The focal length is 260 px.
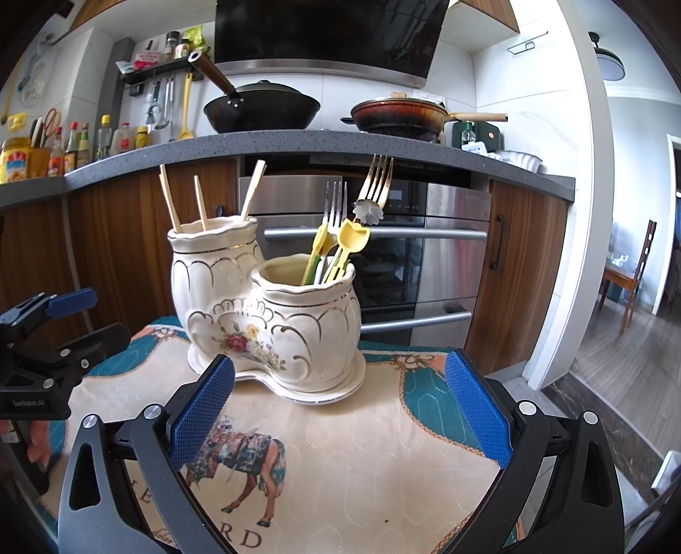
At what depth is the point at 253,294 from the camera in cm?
19.1

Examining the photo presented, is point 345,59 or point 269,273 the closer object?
point 269,273

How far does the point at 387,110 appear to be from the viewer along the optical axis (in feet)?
2.078

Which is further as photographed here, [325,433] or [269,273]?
[269,273]

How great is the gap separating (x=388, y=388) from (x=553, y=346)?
0.944 metres

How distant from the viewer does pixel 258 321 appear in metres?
0.187

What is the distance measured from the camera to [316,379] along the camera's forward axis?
0.197 m

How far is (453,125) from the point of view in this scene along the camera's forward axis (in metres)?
0.932

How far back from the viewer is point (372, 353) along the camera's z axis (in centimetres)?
29.0

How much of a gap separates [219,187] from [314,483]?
19.13 inches

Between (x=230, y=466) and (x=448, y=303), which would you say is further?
(x=448, y=303)

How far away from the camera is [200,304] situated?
185mm

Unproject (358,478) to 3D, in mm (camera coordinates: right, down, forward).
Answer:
(13, 138, 146)

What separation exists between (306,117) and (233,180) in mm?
382

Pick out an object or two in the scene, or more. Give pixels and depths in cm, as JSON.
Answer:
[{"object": "mat", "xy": [362, 469], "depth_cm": 15.4}, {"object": "pan", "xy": [400, 115], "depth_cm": 63.5}, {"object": "steel oven", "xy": [426, 264], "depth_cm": 59.5}]

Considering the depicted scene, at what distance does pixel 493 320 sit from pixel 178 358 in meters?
0.817

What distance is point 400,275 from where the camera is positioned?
23.26 inches

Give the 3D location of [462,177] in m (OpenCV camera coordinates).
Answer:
(0.333, -0.284, 0.626)
